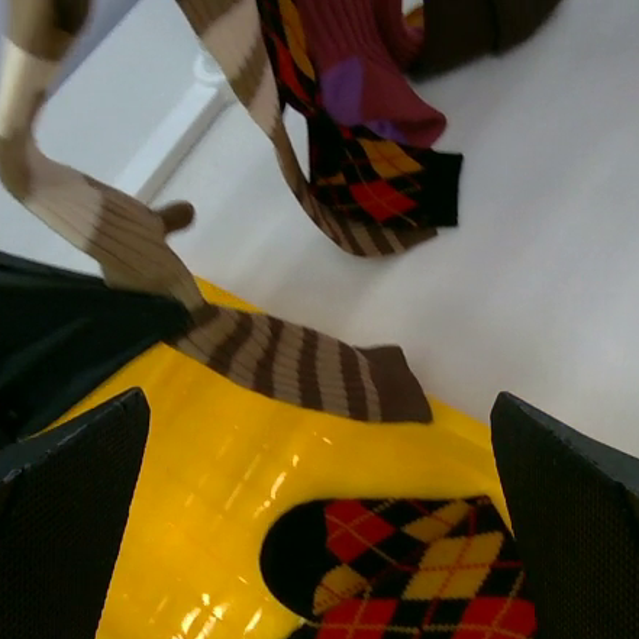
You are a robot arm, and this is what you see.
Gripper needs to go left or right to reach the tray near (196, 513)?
Left, as far as I can tell.
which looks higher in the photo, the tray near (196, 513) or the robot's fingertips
The robot's fingertips are higher in the photo.
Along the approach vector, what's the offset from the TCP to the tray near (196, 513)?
Something like 71 mm.
